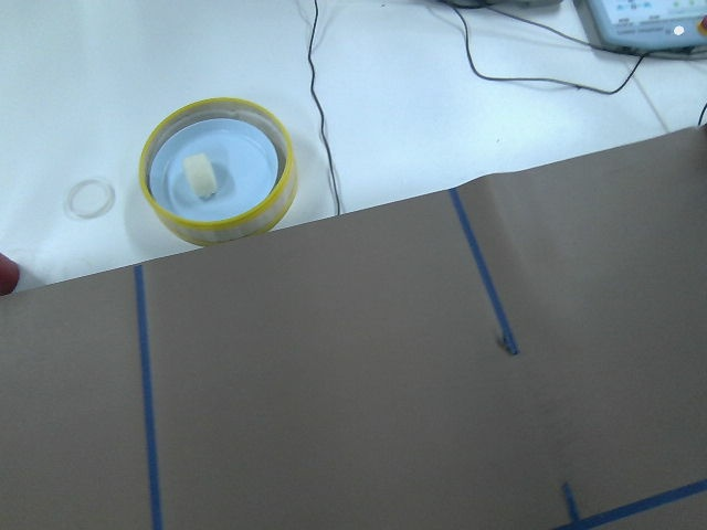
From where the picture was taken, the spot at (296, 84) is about 859 millimetres away.
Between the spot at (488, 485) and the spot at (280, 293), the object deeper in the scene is the spot at (280, 293).
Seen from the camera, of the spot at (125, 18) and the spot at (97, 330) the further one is the spot at (125, 18).
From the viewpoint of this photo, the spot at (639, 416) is 538 millimetres away.
